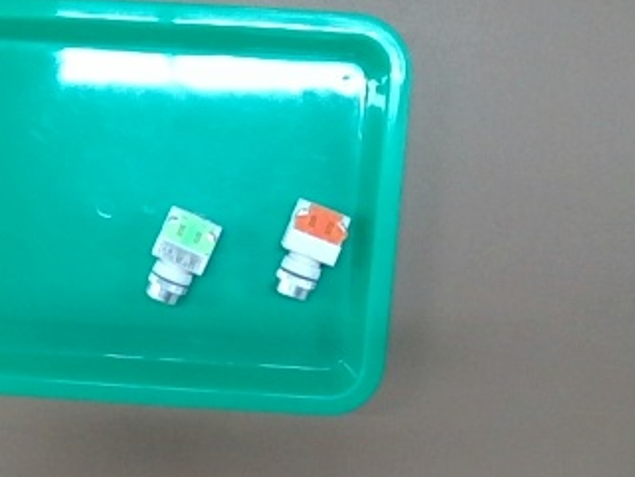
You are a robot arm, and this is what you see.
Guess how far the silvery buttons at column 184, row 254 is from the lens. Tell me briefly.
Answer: Roughly 502 mm from the viewpoint.
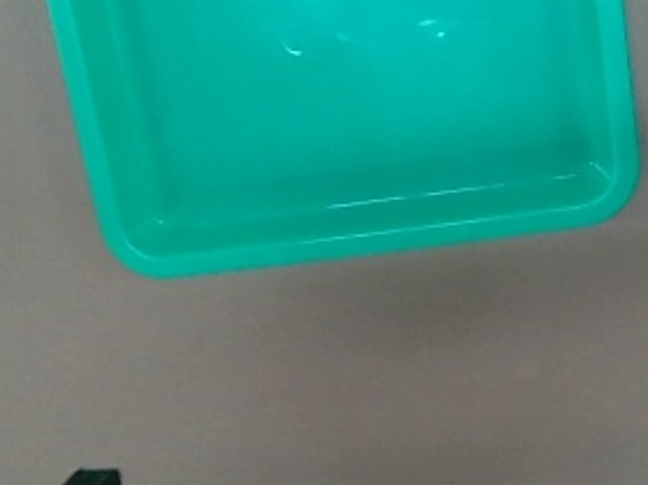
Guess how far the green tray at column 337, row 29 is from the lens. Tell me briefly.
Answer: Roughly 545 mm from the viewpoint.
